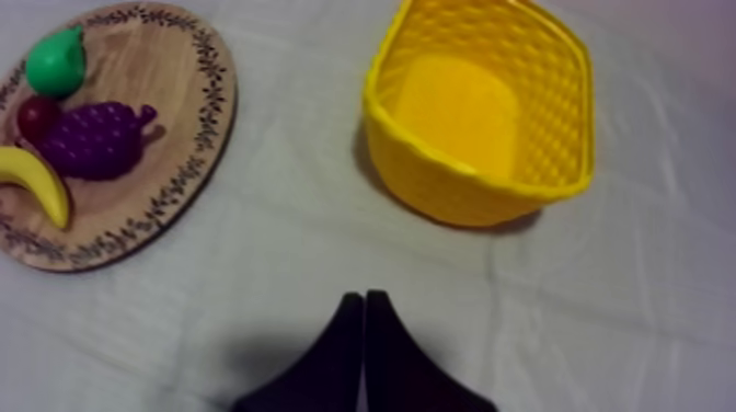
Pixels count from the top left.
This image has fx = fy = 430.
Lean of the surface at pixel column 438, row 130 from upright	89°
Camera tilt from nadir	24°
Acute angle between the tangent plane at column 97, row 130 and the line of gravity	81°
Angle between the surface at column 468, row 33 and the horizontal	84°
